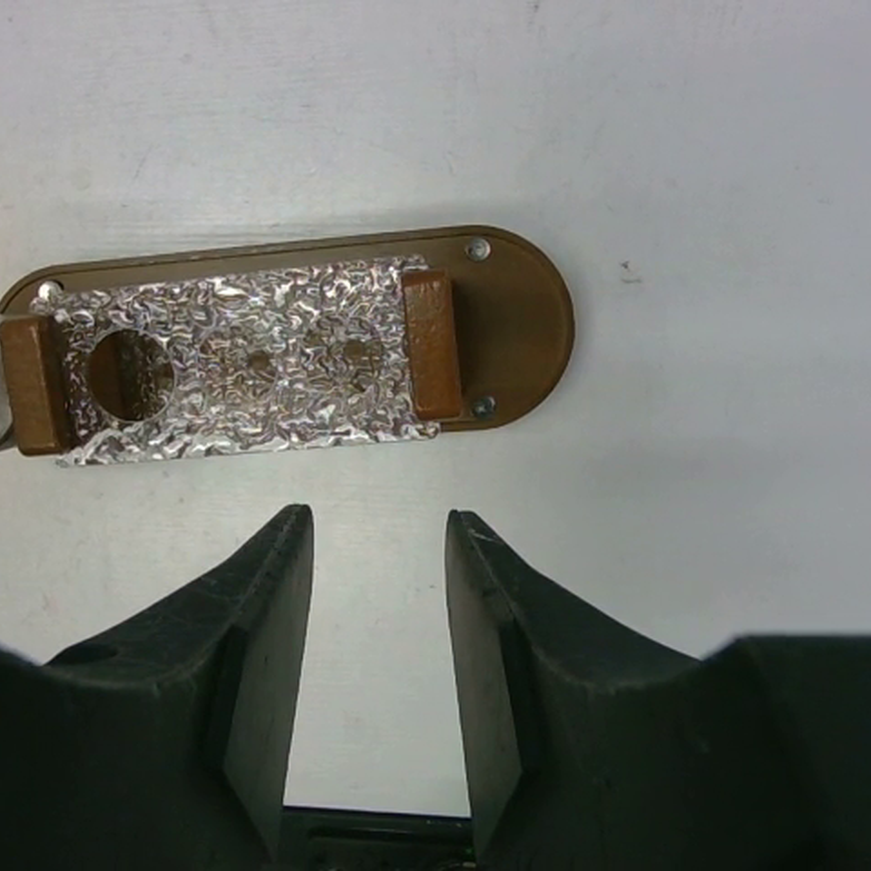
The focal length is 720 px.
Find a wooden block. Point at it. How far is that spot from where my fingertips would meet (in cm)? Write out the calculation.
Where the fingertips would meet: pixel (376, 523), depth: about 14.9 cm
Wooden block: pixel (432, 340), depth: about 27.7 cm
Forward = object depth - fingertip depth = 27.7 - 14.9 = 12.8 cm
Right of the fingertips: about 1.9 cm
Down from the fingertips: about -5.5 cm
Distance = sqrt(forward^2 + right^2 + down^2) = sqrt(12.8^2 + 1.9^2 + (-5.5)^2) = 14.1 cm
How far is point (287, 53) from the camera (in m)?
0.365
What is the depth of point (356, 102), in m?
0.366
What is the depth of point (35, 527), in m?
0.421
